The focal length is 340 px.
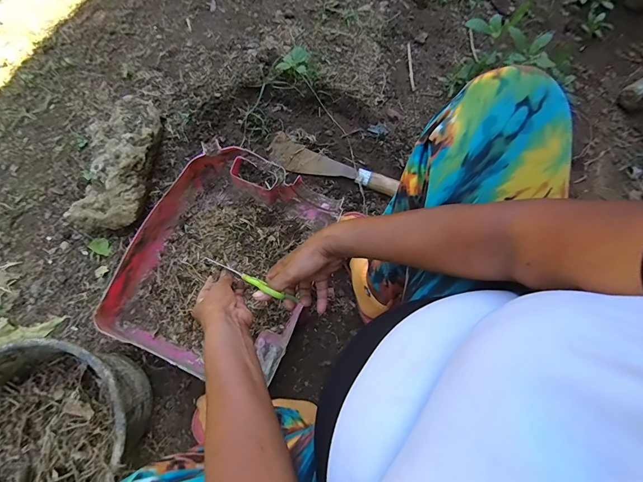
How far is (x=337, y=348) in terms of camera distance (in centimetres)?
71.1

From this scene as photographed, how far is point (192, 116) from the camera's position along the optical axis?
79.8 centimetres

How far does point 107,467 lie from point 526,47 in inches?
40.52

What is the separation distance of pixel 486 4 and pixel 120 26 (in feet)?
3.244

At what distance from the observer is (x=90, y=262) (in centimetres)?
73.7

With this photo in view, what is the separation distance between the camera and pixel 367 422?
0.948 ft

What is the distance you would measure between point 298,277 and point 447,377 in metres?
0.245

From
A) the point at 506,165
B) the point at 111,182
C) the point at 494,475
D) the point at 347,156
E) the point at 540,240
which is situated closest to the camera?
the point at 494,475

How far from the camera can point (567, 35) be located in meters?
0.840

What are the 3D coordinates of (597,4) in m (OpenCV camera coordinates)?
(0.683, -0.585, 0.836)

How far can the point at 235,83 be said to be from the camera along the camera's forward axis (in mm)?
804

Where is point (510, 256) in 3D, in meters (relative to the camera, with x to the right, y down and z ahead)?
(0.178, 0.015, 0.317)

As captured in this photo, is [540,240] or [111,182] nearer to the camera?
[540,240]

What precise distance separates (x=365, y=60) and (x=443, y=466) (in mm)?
896

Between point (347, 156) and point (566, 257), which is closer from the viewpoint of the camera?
point (566, 257)

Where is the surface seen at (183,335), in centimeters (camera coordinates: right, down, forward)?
(-28.0, 19.3, 68.5)

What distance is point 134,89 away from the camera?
2.756 ft

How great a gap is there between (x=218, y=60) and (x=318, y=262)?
0.681 metres

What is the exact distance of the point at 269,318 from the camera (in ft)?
2.299

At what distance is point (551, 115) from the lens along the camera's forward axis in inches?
13.73

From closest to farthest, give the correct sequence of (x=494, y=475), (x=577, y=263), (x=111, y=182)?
(x=494, y=475), (x=577, y=263), (x=111, y=182)

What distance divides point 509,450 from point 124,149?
779 mm

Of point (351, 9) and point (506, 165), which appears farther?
point (351, 9)
